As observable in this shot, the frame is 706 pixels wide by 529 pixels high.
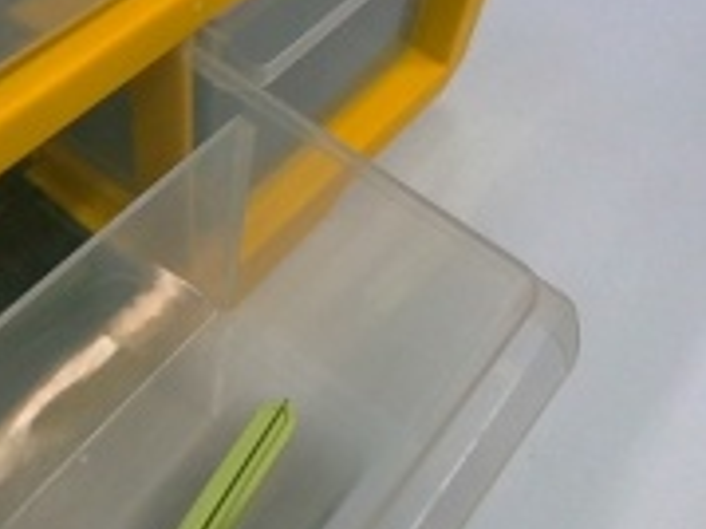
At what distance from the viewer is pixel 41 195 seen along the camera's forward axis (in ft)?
0.810

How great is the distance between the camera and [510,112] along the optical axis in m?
0.326

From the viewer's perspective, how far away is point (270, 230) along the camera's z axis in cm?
19.9

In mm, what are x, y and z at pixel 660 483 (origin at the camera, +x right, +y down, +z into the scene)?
(91, 65, 251)

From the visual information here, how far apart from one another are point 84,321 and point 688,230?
0.736 ft

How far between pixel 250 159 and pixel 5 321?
0.214ft

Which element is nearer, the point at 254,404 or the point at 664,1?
the point at 254,404

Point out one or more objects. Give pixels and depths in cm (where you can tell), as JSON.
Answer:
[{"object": "clear drawer", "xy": [317, 452]}, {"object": "slim light-green strip", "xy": [226, 511], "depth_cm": 18.7}]

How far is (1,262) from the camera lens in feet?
0.790

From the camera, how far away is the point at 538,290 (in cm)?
15.3

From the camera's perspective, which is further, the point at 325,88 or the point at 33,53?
the point at 325,88

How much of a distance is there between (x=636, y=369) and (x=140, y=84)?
176 millimetres

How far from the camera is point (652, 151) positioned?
32.7 cm

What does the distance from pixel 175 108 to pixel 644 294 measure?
6.95 inches

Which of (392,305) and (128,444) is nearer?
(392,305)

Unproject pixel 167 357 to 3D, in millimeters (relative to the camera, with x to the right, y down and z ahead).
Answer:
(-50, 25, 225)

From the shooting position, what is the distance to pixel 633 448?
25.6cm

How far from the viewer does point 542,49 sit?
13.72 inches
